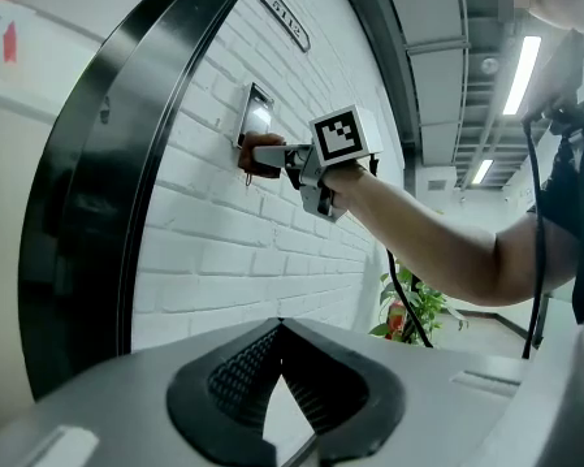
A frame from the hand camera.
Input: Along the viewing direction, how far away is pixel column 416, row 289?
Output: 49.6 inches
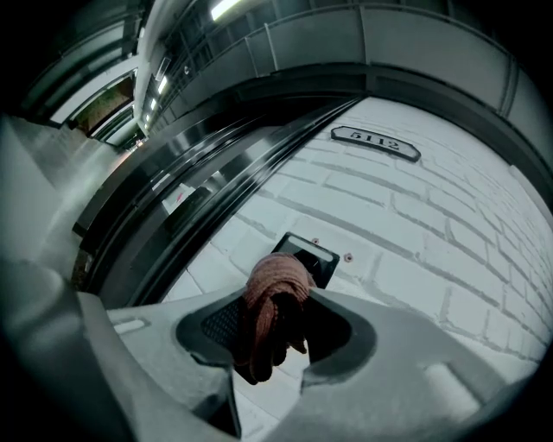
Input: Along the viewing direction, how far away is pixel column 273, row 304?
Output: 3.0 inches
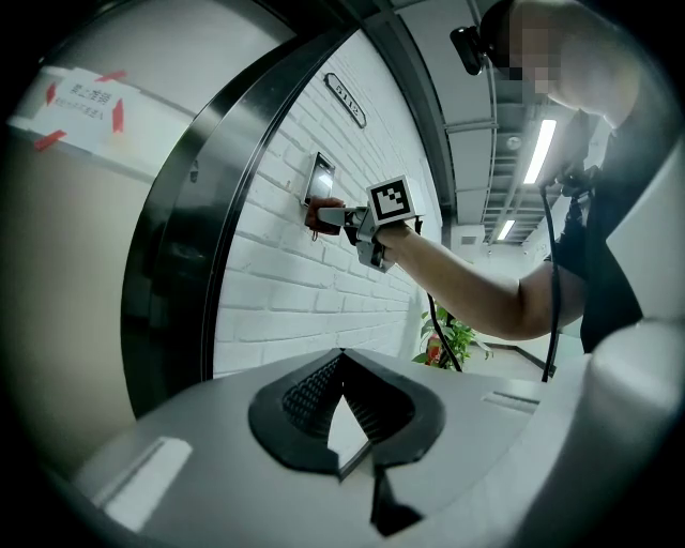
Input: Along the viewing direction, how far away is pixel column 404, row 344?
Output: 48.6 inches
